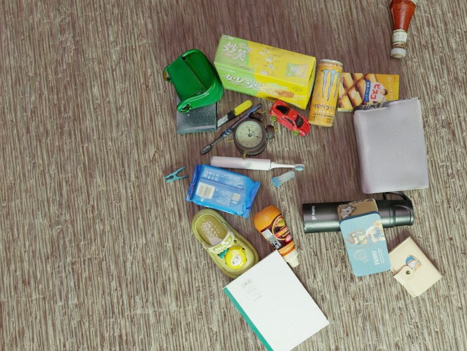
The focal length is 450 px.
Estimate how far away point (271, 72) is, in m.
0.96
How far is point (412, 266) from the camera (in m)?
0.99
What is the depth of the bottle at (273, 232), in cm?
101.1
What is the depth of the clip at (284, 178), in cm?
104.3
